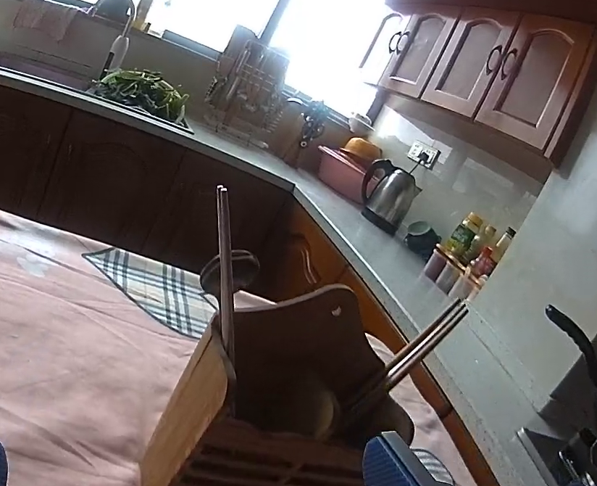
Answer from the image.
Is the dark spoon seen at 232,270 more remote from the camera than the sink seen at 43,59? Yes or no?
No.
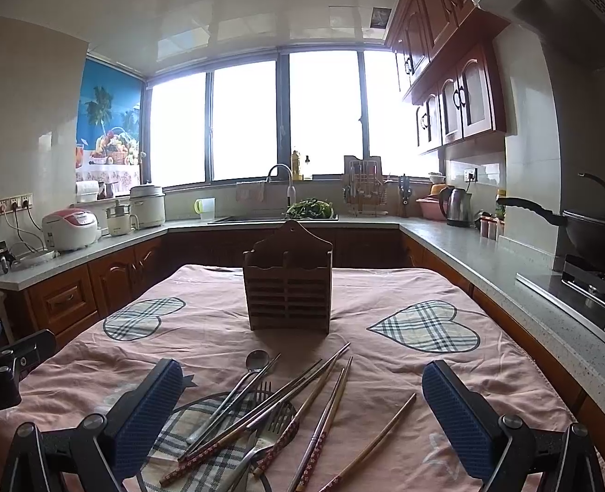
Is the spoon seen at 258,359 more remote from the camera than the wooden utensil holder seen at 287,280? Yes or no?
No.
